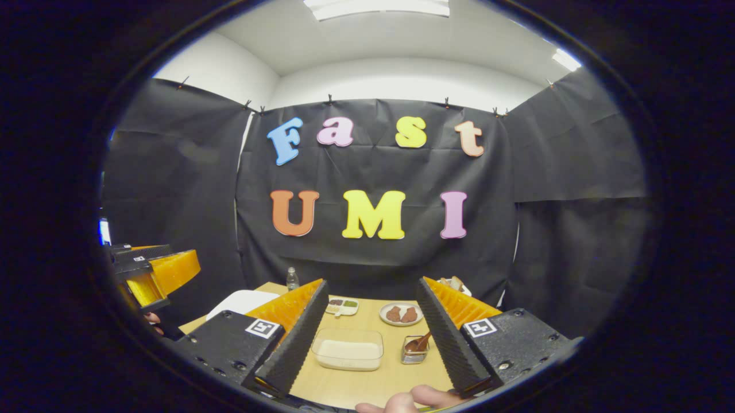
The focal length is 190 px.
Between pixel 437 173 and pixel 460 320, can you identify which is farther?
pixel 437 173

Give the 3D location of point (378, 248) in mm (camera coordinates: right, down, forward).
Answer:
(54, 255, 1060)

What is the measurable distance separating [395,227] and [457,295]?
97.4 cm

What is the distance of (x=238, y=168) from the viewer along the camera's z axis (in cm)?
96.1

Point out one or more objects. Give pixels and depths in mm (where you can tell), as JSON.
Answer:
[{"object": "rice container", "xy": [348, 350]}, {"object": "cooker", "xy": [241, 301], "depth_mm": 505}, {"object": "plate", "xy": [402, 314], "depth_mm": 715}, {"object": "chopstick holder", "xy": [414, 350]}]

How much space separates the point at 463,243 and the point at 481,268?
24.7 centimetres

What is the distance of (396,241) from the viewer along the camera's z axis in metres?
1.057

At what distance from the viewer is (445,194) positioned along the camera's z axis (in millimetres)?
1055

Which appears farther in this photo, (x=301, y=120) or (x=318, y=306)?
(x=301, y=120)

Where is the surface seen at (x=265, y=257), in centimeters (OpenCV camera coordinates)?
(-67.2, 34.8, 102.0)

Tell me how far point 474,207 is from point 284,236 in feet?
3.934

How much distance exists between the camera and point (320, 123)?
43.86 inches

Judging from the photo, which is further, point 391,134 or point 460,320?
point 391,134

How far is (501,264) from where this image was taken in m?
0.948

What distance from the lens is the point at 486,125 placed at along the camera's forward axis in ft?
3.503

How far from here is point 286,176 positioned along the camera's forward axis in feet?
3.504

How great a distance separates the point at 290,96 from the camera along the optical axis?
134.3cm

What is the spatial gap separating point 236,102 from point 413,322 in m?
1.855
